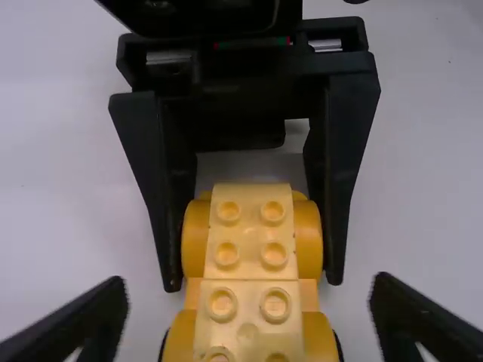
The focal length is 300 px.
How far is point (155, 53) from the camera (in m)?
0.12
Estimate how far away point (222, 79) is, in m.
0.11
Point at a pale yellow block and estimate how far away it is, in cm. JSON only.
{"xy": [250, 245], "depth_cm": 10.3}
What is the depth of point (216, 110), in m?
0.13
